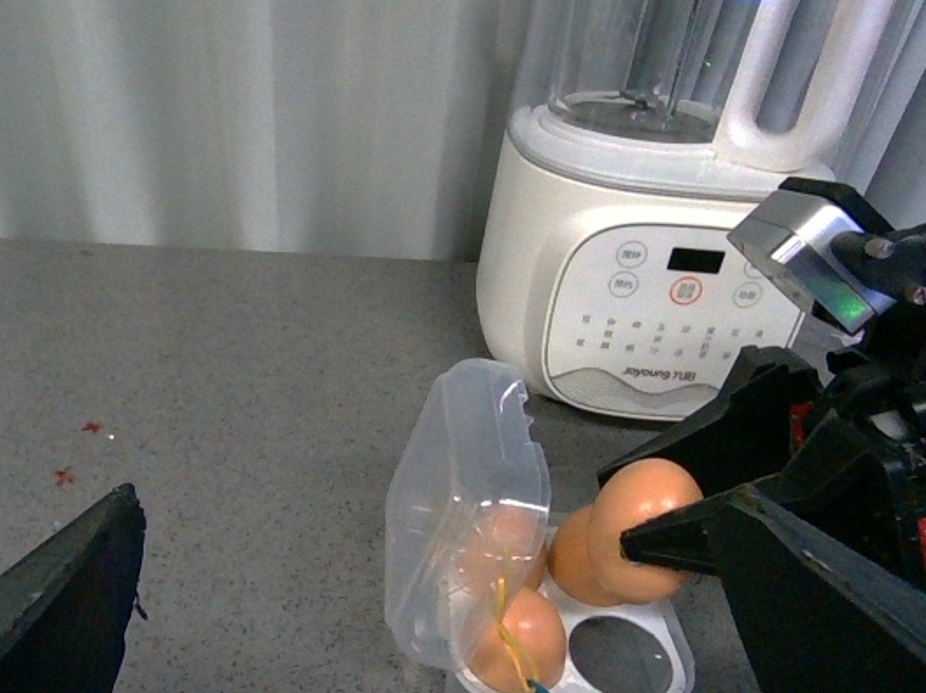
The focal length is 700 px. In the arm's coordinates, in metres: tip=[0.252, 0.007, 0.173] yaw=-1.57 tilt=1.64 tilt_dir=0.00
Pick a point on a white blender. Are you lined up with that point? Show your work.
White blender: pixel (645, 308)
Going straight down, the gripper lands: below the image
Offset right in the image ~ 0.163 m
Offset up in the image ~ 0.305 m
Image right, in the arm's axes = (cos(yaw), sin(yaw)) = (cos(-1.57), sin(-1.57)) = (0.001, -1.000)
Image up, in the arm's axes = (-sin(yaw), cos(yaw)) = (1.000, 0.001)
Move = offset right * image right + offset up * image up = 0.163 * (0.001, -1.000) + 0.305 * (1.000, 0.001) = (0.305, -0.163) m
Goal = tip + move = (0.252, 0.007) + (0.305, -0.163) = (0.557, -0.156) m
Length of the move = sqrt(0.305**2 + (-0.163)**2) = 0.346 m
Lined up (within 0.02 m)? 0.346 >= 0.02, so no
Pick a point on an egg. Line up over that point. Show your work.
Egg: pixel (648, 496)
Going straight down, the gripper lands: below the image
Offset right in the image ~ 0.103 m
Offset up in the image ~ 0.133 m
Image right, in the arm's axes = (cos(yaw), sin(yaw)) = (cos(-1.57), sin(-1.57)) = (0.001, -1.000)
Image up, in the arm's axes = (-sin(yaw), cos(yaw)) = (1.000, 0.001)
Move = offset right * image right + offset up * image up = 0.103 * (0.001, -1.000) + 0.133 * (1.000, 0.001) = (0.133, -0.103) m
Goal = tip + move = (0.252, 0.007) + (0.133, -0.103) = (0.385, -0.096) m
Length of the move = sqrt(0.133**2 + (-0.103)**2) = 0.168 m
Lined up already (within 0.02 m)? 0.168 >= 0.02, so no
